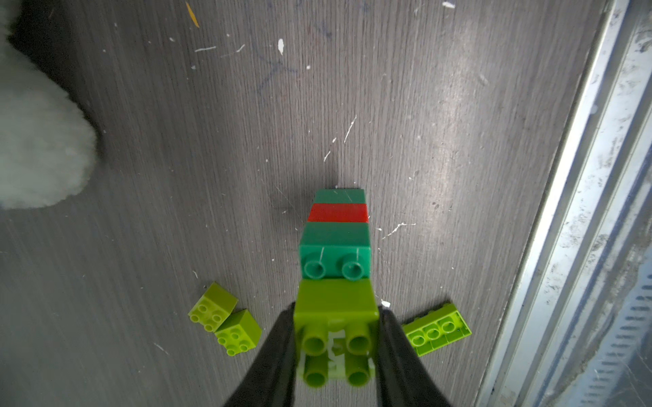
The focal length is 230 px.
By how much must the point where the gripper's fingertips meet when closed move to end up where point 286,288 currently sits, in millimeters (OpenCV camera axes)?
(-46, 37, 135)

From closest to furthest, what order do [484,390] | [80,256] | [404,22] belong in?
[404,22]
[80,256]
[484,390]

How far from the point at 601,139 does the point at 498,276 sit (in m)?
0.126

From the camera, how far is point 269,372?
0.067 meters

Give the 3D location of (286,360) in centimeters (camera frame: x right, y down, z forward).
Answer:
(-1.6, 5.2, 7.7)

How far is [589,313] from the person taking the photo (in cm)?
21.7

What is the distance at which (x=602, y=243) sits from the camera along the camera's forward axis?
7.63 inches

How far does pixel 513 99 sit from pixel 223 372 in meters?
0.391

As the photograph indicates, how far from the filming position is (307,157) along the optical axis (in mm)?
187

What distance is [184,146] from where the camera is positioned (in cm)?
19.1

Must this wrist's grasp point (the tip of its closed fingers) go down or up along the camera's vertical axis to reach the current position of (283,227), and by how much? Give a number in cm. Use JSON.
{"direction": "up", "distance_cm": 2.3}

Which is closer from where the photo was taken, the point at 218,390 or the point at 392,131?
the point at 392,131

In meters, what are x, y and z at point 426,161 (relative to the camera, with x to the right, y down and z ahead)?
(0.076, -0.026, 0.182)

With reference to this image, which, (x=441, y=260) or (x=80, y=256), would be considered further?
(x=80, y=256)

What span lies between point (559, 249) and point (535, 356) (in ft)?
0.404

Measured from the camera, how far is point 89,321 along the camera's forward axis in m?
0.265

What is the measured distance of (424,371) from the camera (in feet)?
0.202

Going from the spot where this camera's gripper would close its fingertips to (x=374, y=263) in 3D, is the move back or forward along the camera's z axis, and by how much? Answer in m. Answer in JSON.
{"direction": "forward", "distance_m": 0.120}

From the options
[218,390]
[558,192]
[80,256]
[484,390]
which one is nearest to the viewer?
[558,192]

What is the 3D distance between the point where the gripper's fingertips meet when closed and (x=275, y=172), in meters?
0.129

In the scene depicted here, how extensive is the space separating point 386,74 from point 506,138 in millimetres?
103

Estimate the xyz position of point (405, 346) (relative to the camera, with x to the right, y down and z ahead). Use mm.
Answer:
(22, 43, 70)

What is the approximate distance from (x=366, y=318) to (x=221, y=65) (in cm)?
18.5

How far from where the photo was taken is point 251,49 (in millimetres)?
165

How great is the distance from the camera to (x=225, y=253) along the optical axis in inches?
8.74

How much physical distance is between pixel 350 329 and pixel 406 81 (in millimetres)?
156

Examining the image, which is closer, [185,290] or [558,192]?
[558,192]
